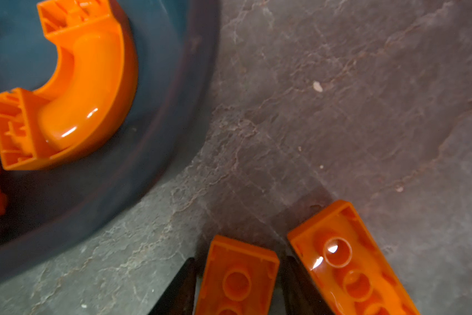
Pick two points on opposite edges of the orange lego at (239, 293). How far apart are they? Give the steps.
Physical span ≈ 3.1 cm
Edges: (201, 284), (270, 300)
Span in the image = √((270 − 201)² + (300 − 284)²) = 71 px
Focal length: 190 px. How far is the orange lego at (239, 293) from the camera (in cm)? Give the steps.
Depth = focal length × physical span ÷ span in the image = 190 × 3.1 ÷ 71 = 8.3 cm
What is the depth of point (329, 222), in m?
0.09
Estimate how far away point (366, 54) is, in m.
0.10
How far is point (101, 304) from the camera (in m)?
0.10
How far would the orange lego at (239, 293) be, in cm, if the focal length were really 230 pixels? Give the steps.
Depth = focal length × physical span ÷ span in the image = 230 × 3.1 ÷ 71 = 10.0 cm
